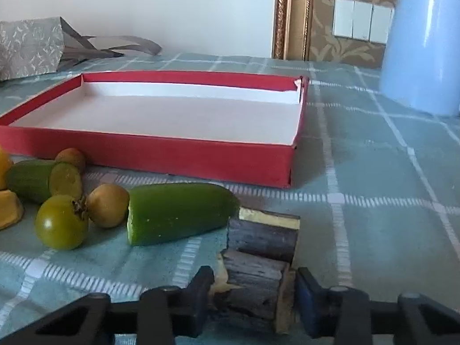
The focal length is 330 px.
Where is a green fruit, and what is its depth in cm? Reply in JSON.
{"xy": [169, 211], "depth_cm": 18.2}
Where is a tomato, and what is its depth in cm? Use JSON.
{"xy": [61, 219], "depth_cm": 16.6}
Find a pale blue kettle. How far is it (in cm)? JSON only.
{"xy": [428, 71], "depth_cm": 41.0}
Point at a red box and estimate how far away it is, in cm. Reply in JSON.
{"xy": [194, 124], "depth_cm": 33.3}
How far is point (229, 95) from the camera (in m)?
0.392
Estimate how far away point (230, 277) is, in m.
0.123
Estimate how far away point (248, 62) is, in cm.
60.7
